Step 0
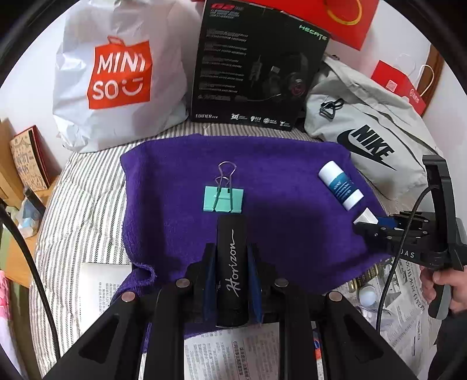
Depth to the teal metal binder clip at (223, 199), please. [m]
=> 0.19
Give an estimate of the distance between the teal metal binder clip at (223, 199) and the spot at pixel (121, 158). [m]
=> 0.14
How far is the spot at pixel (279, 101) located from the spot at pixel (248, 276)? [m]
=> 0.31
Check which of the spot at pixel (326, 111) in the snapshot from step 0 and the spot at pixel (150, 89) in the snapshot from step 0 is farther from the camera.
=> spot at pixel (326, 111) in the snapshot from step 0
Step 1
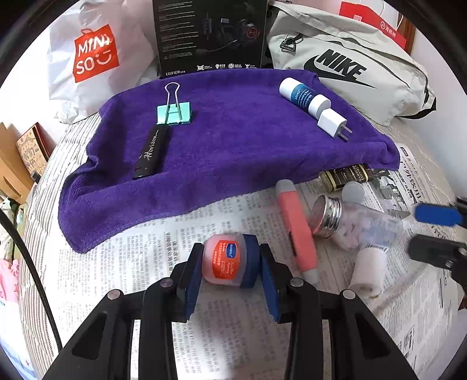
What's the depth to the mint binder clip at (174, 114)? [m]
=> 0.19
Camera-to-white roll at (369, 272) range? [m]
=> 0.09
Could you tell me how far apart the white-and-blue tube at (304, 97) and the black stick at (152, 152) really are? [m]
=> 0.21
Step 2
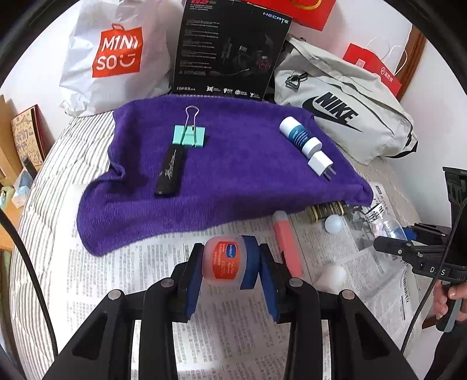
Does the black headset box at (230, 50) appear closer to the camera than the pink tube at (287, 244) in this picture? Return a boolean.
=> False
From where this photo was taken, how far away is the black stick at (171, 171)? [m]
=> 0.18
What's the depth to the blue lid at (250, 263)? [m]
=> 0.10
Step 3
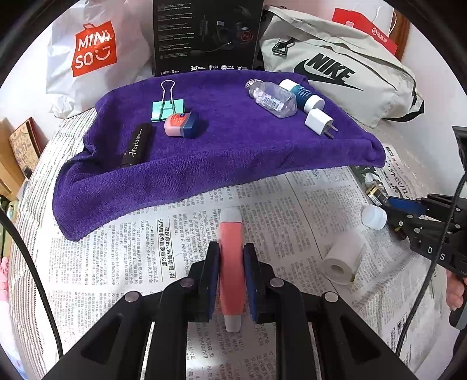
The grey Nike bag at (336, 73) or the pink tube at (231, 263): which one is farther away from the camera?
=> grey Nike bag
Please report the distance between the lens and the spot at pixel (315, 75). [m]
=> 0.26
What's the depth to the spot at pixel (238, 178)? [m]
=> 0.15
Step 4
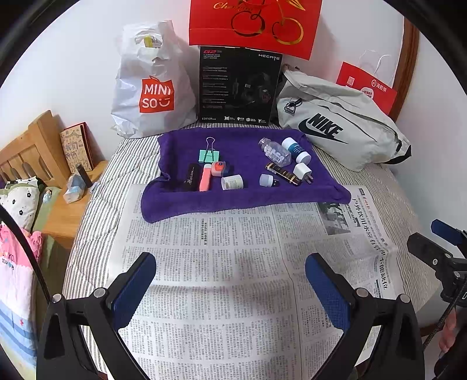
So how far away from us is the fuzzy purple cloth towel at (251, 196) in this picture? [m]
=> 0.29
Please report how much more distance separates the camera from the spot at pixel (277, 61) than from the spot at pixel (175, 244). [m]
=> 0.09
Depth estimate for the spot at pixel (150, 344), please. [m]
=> 0.16
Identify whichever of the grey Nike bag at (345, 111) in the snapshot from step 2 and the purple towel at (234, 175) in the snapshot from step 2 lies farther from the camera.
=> grey Nike bag
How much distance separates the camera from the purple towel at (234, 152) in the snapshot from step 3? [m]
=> 0.13
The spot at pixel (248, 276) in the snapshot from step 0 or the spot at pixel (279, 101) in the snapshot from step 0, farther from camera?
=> spot at pixel (279, 101) in the snapshot from step 0
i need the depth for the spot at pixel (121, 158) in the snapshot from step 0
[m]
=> 0.19
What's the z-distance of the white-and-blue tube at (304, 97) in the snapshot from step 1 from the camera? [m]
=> 0.20
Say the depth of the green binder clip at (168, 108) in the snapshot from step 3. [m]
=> 0.19
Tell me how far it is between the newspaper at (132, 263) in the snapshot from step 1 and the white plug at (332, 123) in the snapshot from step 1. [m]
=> 0.26
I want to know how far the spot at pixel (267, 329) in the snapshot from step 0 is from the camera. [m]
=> 0.14
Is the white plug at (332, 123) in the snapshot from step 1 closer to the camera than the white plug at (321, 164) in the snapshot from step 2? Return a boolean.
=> True
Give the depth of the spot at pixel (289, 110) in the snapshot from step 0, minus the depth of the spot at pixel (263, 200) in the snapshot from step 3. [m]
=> 0.15
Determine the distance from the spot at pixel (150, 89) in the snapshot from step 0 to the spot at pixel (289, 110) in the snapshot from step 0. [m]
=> 0.25
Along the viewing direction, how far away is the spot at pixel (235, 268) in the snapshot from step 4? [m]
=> 0.24
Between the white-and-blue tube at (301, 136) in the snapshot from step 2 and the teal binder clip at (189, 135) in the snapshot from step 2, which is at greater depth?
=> white-and-blue tube
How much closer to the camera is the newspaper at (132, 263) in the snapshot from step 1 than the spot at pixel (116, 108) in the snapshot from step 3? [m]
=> 0.07
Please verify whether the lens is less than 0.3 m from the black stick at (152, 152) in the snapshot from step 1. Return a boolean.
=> True
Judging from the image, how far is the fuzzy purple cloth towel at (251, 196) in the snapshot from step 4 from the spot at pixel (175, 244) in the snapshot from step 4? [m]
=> 0.14
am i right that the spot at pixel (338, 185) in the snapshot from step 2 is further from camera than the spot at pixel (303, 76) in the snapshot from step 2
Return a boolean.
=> False
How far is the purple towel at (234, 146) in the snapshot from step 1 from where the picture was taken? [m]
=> 0.18
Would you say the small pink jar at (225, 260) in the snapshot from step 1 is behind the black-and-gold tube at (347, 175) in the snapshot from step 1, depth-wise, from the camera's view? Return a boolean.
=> False
